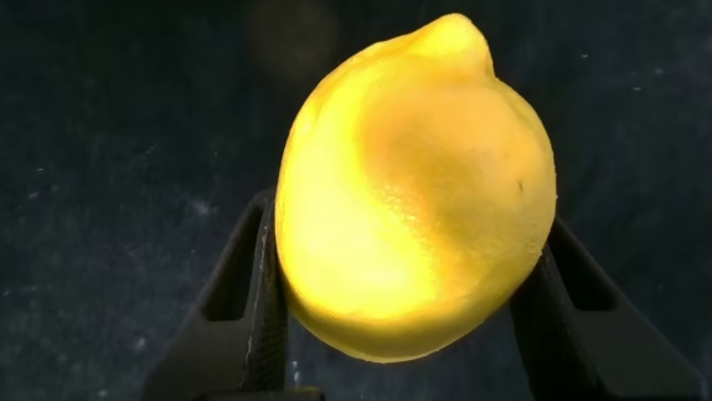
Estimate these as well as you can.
Operator: What is the distance between the yellow lemon at 416,181 and the surface at 267,51, measured point to point?
Robot: About 8.3 centimeters.
Operator: What is the distance between the surface at 205,313 and the surface at 222,5, measured point to point?
Robot: About 9.5 centimeters.
Operator: What is the distance between the surface at 156,133 and the surface at 32,10, measured point to point?
Robot: About 4.6 centimeters.
